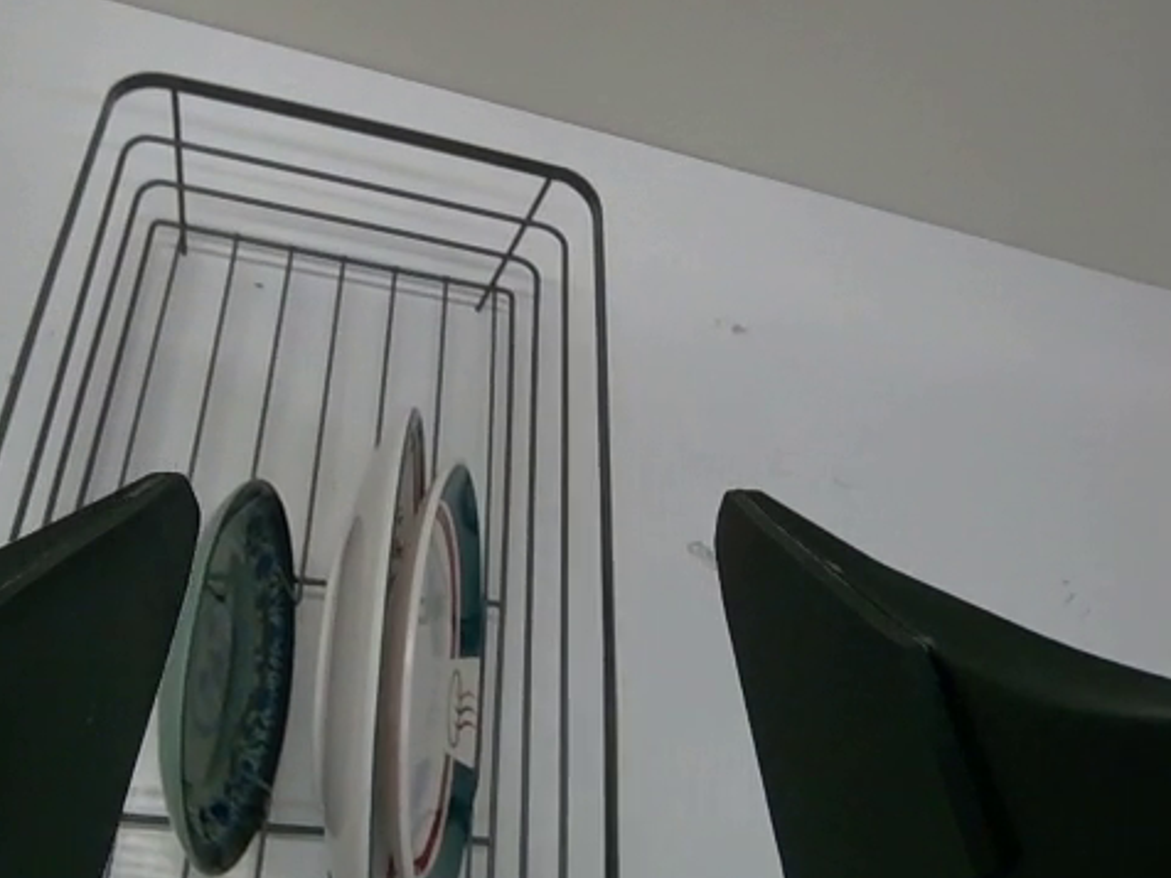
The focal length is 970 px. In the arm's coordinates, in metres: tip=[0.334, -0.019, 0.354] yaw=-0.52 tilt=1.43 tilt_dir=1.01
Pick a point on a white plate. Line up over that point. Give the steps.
White plate: at (350, 766)
Going straight down, the gripper lands at: (256, 797)
Gap right in the image: about 0.015 m
Gap up in the image: about -0.011 m, after correcting for the viewing angle (in raw pixels, the point is above the landing spot)
Image right, in the arm's axes = (cos(yaw), sin(yaw)) = (cos(-0.52), sin(-0.52)) = (0.868, -0.497)
Image up, in the arm's axes = (-sin(yaw), cos(yaw)) = (0.497, 0.868)
Move = gap right * image right + gap up * image up = 0.015 * (0.868, -0.497) + (-0.011) * (0.497, 0.868) = (0.008, -0.017) m
New position = tip + move = (0.334, -0.019) + (0.008, -0.017) = (0.342, -0.036) m
Distance to move = sqrt(0.008^2 + (-0.017)^2) = 0.019 m
Lined up to begin with (within 0.02 m)? 0.019 < 0.02, so yes
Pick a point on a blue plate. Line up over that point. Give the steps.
Blue plate: at (230, 665)
Going straight down, the gripper lands at: (256, 797)
Gap right in the image: about -0.021 m
Gap up in the image: about 0.045 m
Image right, in the arm's axes = (cos(yaw), sin(yaw)) = (cos(-0.52), sin(-0.52)) = (0.868, -0.497)
Image up, in the arm's axes = (-sin(yaw), cos(yaw)) = (0.497, 0.868)
Move = gap right * image right + gap up * image up = -0.021 * (0.868, -0.497) + 0.045 * (0.497, 0.868) = (0.004, 0.049) m
New position = tip + move = (0.334, -0.019) + (0.004, 0.049) = (0.338, 0.030) m
Distance to move = sqrt(0.004^2 + 0.049^2) = 0.049 m
Lined up to begin with (within 0.02 m)? 0.049 >= 0.02, so no
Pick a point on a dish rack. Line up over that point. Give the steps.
Dish rack: at (279, 274)
Going straight down, the gripper lands at: (256, 797)
Gap right in the image: about -0.024 m, after correcting for the viewing angle (in raw pixels, the point is right of the landing spot)
Gap up in the image: about 0.284 m
Image right, in the arm's axes = (cos(yaw), sin(yaw)) = (cos(-0.52), sin(-0.52)) = (0.868, -0.497)
Image up, in the arm's axes = (-sin(yaw), cos(yaw)) = (0.497, 0.868)
Move = gap right * image right + gap up * image up = -0.024 * (0.868, -0.497) + 0.284 * (0.497, 0.868) = (0.120, 0.258) m
New position = tip + move = (0.334, -0.019) + (0.120, 0.258) = (0.454, 0.239) m
Distance to move = sqrt(0.120^2 + 0.258^2) = 0.285 m
Lined up to begin with (within 0.02 m)? 0.285 >= 0.02, so no
